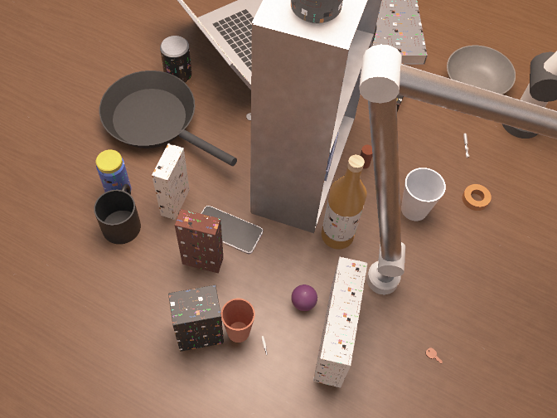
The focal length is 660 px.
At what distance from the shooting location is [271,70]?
1.105 meters

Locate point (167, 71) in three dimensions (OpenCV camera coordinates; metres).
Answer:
(-0.290, -0.357, 1.698)

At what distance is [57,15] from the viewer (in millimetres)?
1844

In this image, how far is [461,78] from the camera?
177.7 centimetres

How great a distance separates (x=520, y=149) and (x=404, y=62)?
38.3 centimetres

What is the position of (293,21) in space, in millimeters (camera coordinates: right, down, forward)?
(23, -296, 1036)

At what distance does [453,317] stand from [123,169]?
2.615 ft

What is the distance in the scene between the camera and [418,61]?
1.796 metres

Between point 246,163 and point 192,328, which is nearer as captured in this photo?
point 192,328

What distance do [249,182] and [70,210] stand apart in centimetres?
42.9

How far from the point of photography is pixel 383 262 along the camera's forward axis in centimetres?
135.1

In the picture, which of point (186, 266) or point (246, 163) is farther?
point (246, 163)

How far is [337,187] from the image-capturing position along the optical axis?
1.340 meters

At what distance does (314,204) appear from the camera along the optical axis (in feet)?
4.655

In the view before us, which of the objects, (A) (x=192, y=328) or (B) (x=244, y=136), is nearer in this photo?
(A) (x=192, y=328)

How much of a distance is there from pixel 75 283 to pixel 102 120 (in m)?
0.420

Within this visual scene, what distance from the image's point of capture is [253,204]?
4.944 ft
